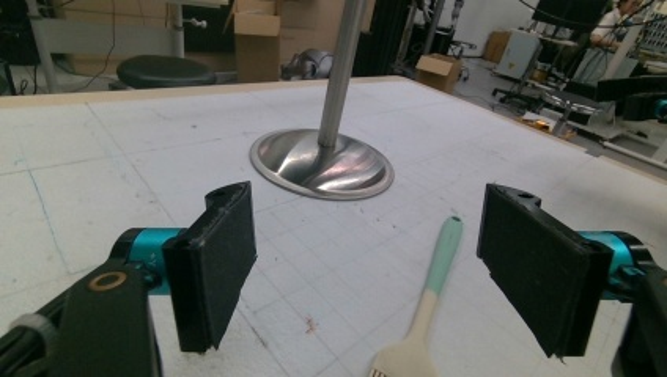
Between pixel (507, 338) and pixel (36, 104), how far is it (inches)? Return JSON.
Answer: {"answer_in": 18.6}
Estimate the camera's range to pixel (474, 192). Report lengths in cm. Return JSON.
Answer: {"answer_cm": 35.8}
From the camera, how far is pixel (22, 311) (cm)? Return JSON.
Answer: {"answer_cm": 16.7}
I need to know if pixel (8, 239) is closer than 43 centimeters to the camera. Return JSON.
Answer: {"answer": true}
